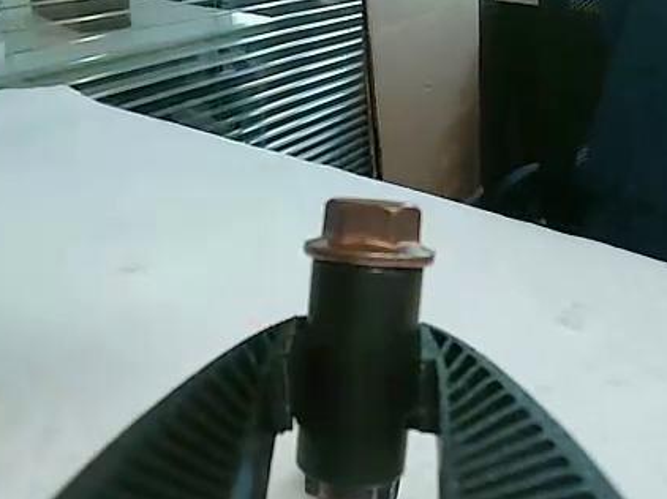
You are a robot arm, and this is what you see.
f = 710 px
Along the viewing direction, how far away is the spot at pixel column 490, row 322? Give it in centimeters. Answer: About 38.0 centimeters.
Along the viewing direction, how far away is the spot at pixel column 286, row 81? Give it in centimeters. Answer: About 141.4 centimeters.
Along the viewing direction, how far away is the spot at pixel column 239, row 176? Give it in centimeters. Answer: About 57.2 centimeters.
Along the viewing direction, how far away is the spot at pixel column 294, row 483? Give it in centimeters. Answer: About 28.6 centimeters.
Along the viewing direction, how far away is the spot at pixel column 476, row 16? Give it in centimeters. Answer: About 198.1 centimeters.
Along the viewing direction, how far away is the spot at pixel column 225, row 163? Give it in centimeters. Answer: About 59.9 centimeters.
